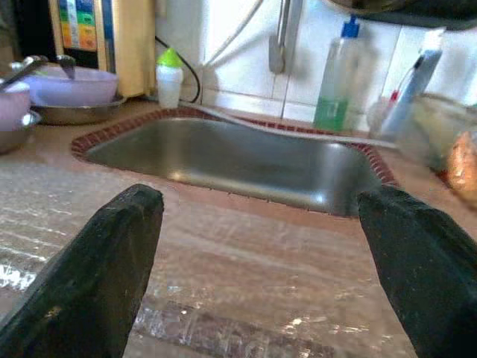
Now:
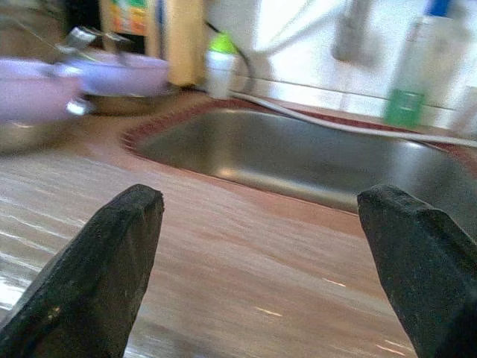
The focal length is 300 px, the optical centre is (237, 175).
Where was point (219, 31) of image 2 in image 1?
[168, 46]
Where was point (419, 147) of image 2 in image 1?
[343, 148]
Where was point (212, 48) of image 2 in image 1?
[161, 62]
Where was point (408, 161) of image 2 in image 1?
[335, 160]
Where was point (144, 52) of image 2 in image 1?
[95, 66]
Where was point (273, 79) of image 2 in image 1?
[219, 89]
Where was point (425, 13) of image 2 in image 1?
[342, 36]
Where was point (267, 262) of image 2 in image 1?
[183, 236]
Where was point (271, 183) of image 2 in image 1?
[220, 184]
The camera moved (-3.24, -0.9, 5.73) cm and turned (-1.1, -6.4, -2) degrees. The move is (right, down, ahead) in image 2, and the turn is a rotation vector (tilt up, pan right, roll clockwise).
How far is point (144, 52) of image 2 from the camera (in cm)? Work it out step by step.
In image 1: (95, 66)
Lens distortion: small
Without the rotation = (95, 66) rotated by (1.1, 6.4, 2) degrees = (137, 60)
Shift in y = 60 - 52 = 8 px, too small to triangulate
Depth ≈ 51.1 cm
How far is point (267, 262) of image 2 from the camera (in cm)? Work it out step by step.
In image 1: (183, 236)
Lens distortion: small
Without the rotation = (183, 236) rotated by (1.1, 6.4, 2) degrees = (215, 228)
Shift in x = 215 - 267 = -52 px
Pixels from centre = 215 - 237 = -22 px
Depth = (focal length · move right - pixels from centre · move ahead) / shift = (300 · (-3.24) - (-22) · 5.73) / (-52) = (-972 - (-126.06)) / (-52) = -845.94 / (-52) = 16.3 cm
